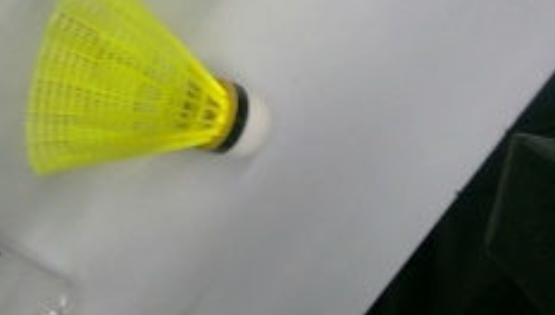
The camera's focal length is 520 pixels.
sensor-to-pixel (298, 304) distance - 0.232 m
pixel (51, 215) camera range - 0.184 m
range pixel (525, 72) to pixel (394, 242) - 0.098 m
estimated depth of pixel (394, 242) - 0.245 m
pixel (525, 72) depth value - 0.253 m
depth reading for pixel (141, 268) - 0.202 m
